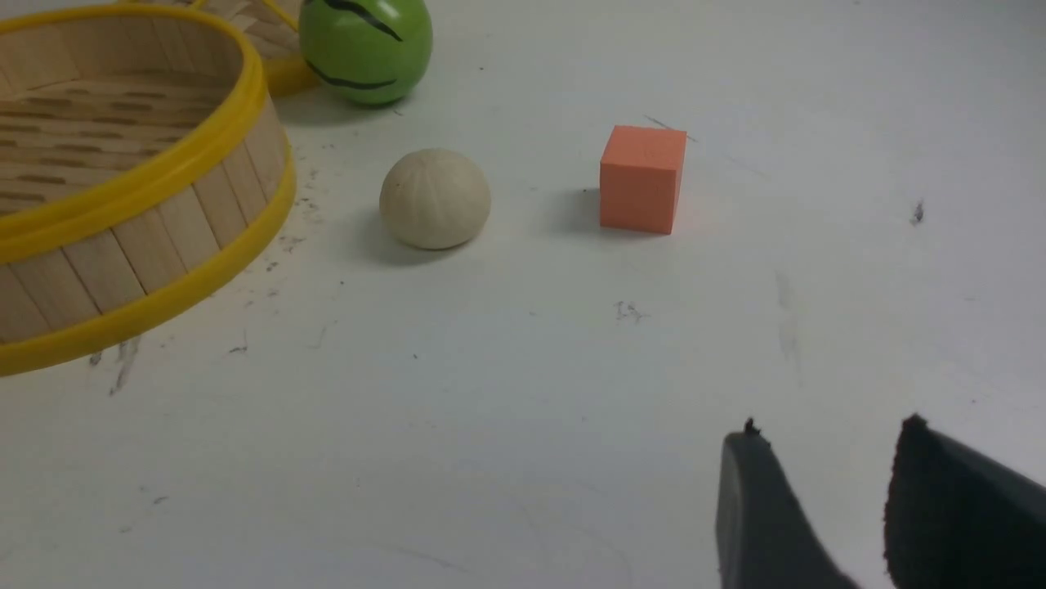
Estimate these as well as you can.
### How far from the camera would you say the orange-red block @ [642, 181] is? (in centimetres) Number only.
33.1

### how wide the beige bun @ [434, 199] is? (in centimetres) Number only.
5.1

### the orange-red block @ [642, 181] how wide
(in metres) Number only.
0.036

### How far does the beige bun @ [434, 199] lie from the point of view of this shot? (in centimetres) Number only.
32.6

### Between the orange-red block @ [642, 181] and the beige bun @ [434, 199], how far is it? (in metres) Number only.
0.093

